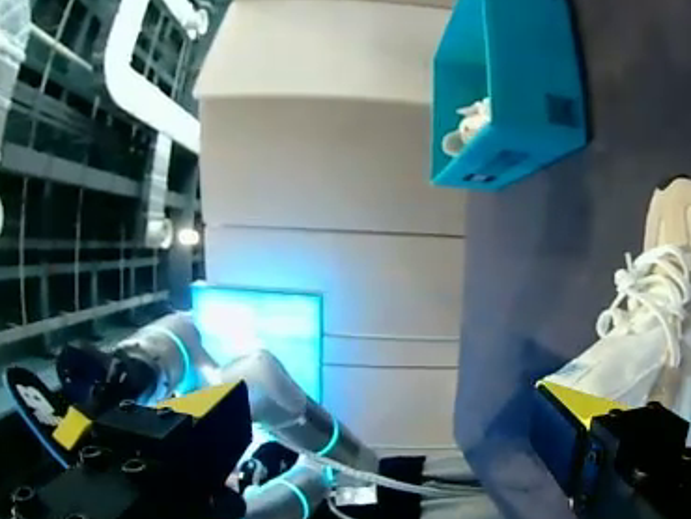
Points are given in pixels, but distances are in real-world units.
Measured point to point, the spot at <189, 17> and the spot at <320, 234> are 546 cm apart.
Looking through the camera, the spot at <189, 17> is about 517 cm away.
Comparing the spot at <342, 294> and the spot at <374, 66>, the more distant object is the spot at <342, 294>.
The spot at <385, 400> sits 218 cm from the camera.
